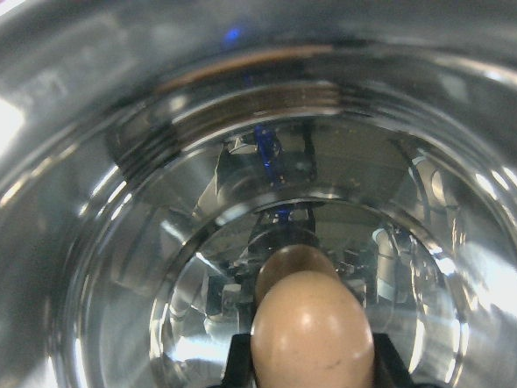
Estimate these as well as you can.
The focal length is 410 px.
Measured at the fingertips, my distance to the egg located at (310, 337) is 0.038 m.
